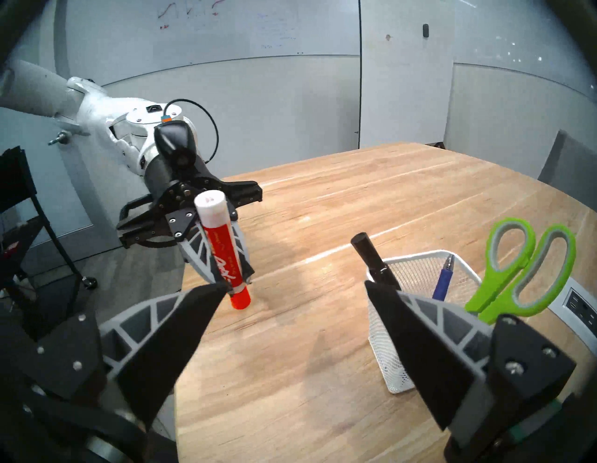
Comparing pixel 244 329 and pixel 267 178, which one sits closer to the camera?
pixel 244 329

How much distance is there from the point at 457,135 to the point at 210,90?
2561 mm

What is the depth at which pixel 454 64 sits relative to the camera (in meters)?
2.043

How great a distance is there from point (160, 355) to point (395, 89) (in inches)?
96.61

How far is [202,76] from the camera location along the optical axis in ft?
5.031

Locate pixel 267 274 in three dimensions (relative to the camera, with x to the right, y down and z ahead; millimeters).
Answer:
(-44, 79, 359)

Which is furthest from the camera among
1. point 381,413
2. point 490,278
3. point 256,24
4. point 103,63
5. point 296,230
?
point 256,24

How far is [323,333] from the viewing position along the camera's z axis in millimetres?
266

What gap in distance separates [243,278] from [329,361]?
0.476 ft

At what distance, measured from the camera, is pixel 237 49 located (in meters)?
1.522

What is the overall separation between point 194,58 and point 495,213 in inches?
75.70

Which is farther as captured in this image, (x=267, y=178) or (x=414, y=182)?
(x=267, y=178)

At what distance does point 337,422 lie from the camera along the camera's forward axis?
184 mm

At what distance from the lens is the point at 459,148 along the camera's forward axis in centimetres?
232.8

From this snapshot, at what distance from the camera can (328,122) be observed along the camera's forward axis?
209.2 cm

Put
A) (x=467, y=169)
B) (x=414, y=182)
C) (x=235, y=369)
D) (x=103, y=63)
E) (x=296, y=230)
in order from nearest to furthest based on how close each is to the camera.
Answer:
(x=235, y=369) → (x=296, y=230) → (x=414, y=182) → (x=467, y=169) → (x=103, y=63)

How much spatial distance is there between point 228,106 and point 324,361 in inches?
75.41

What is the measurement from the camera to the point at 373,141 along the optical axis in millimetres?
2123

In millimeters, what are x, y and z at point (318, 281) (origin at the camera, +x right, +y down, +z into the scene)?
(36, 85, 337)

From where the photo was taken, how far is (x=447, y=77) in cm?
204.8

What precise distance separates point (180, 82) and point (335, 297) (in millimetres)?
1862

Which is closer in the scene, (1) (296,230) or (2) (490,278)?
(2) (490,278)

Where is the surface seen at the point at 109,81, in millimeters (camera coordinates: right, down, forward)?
(-1284, -994, 1279)
